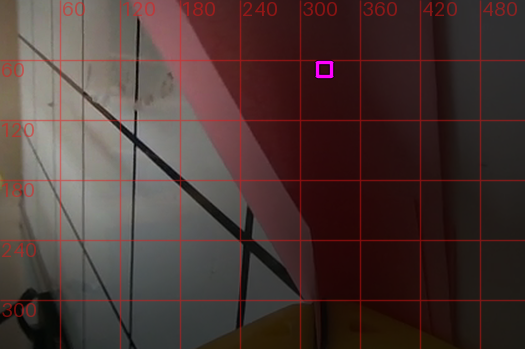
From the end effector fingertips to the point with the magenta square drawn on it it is 4.9 centimetres.
